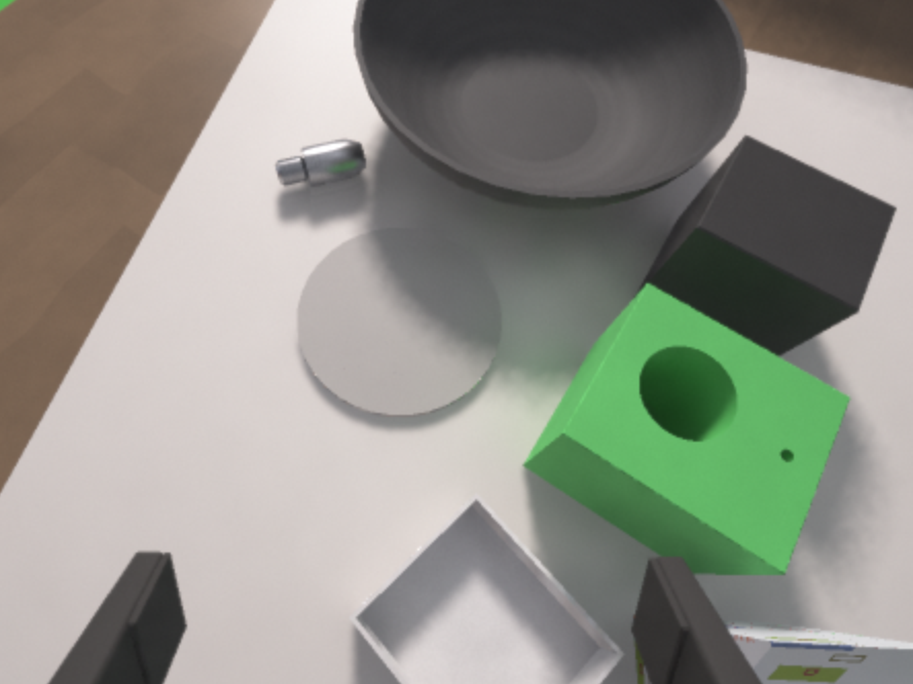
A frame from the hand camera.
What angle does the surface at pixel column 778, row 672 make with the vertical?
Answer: Approx. 32°
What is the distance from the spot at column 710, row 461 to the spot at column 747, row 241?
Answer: Approx. 8.4cm
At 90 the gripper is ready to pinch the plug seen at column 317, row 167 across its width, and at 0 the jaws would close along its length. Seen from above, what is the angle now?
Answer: Approx. 18°
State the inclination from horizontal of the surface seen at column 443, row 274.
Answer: Approx. 0°
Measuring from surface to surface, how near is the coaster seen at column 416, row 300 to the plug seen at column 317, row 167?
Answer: Approx. 3.0cm
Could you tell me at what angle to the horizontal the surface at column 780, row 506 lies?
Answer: Approx. 0°
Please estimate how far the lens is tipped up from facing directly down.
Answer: Approx. 22°
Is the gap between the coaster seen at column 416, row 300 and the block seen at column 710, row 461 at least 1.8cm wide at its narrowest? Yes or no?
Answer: Yes
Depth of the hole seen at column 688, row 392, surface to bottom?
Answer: Approx. 5.5cm
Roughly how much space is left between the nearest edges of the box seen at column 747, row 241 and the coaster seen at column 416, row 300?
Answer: Approx. 6.3cm
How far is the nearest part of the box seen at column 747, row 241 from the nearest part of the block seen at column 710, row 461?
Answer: Approx. 3.0cm
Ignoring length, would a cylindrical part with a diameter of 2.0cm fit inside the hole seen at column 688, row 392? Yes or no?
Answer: Yes
